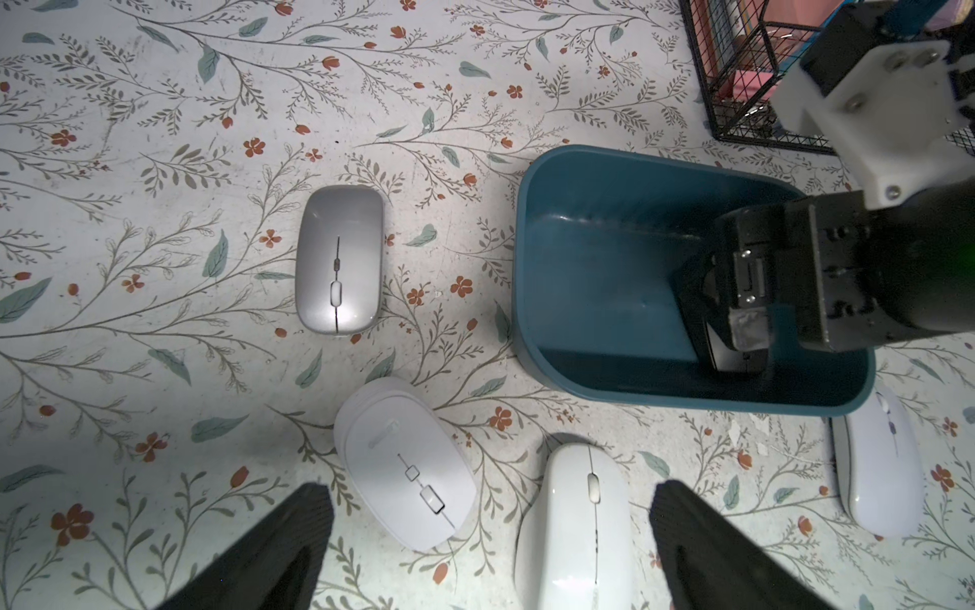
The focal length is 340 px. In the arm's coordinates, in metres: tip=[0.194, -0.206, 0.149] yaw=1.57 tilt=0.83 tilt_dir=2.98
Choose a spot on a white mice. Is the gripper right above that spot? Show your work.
White mice: pixel (404, 464)
Where the gripper would land: (453, 465)
Error right in the image ~ -0.028 m
Error up in the image ~ 0.001 m
Image right, in the arm's axes = (cos(yaw), sin(yaw)) = (cos(1.57), sin(1.57)) = (0.001, 1.000)
Image up, in the arm's axes = (-sin(yaw), cos(yaw)) = (-1.000, 0.001)
Move = error right * image right + error up * image up = -0.028 * (0.001, 1.000) + 0.001 * (-1.000, 0.001) = (-0.001, -0.028) m
New position = tip + move = (0.194, -0.206) + (-0.001, -0.028) = (0.193, -0.234) m
Length of the move = sqrt((-0.001)**2 + (-0.028)**2) = 0.028 m
Lined up (within 0.02 m)? 0.028 >= 0.02, so no
